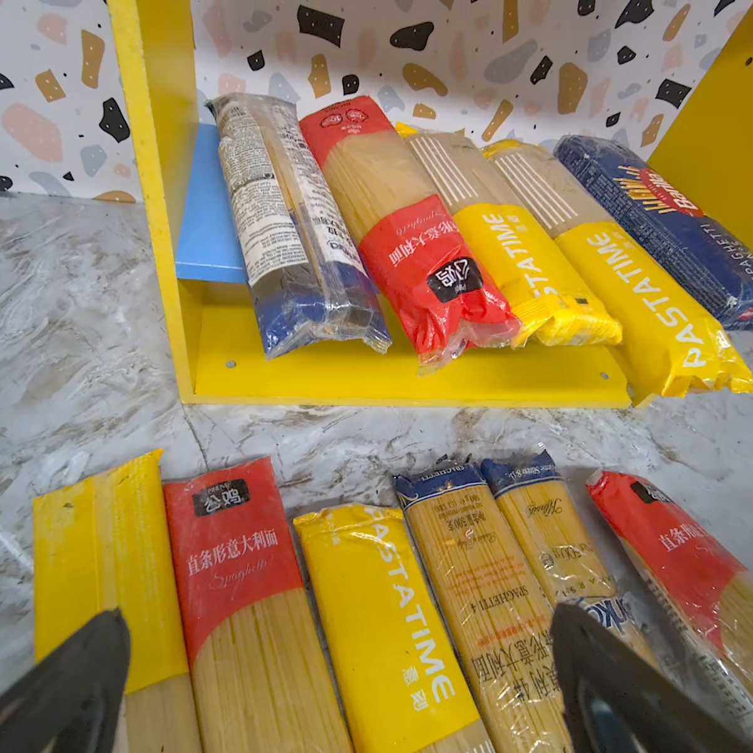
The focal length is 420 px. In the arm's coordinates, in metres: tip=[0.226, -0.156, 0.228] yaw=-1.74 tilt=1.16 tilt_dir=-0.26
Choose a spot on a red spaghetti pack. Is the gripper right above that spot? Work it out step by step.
Red spaghetti pack: pixel (440, 291)
Going straight down, the gripper lands at: (271, 721)
Gap right in the image: about 0.073 m
Gap up in the image: about 0.189 m
Image right, in the arm's axes = (cos(yaw), sin(yaw)) = (cos(-1.74), sin(-1.74)) = (-0.168, -0.986)
Image up, in the arm's axes = (-sin(yaw), cos(yaw)) = (0.986, -0.168)
Move = gap right * image right + gap up * image up = 0.073 * (-0.168, -0.986) + 0.189 * (0.986, -0.168) = (0.174, -0.104) m
Target = tip + move = (0.226, -0.156) + (0.174, -0.104) = (0.400, -0.260) m
Length of the move = sqrt(0.174^2 + (-0.104)^2) = 0.203 m
Lined up (within 0.02 m)? 0.203 >= 0.02, so no
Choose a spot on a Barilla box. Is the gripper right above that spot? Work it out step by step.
Barilla box: pixel (729, 280)
Going straight down, the gripper lands at: (271, 721)
Gap right in the image: about 0.312 m
Gap up in the image: about 0.245 m
Image right, in the arm's axes = (cos(yaw), sin(yaw)) = (cos(-1.74), sin(-1.74)) = (-0.168, -0.986)
Image up, in the arm's axes = (-sin(yaw), cos(yaw)) = (0.986, -0.168)
Move = gap right * image right + gap up * image up = 0.312 * (-0.168, -0.986) + 0.245 * (0.986, -0.168) = (0.189, -0.349) m
Target = tip + move = (0.226, -0.156) + (0.189, -0.349) = (0.415, -0.505) m
Length of the move = sqrt(0.189^2 + (-0.349)^2) = 0.397 m
Lined up (within 0.02 m)? 0.397 >= 0.02, so no
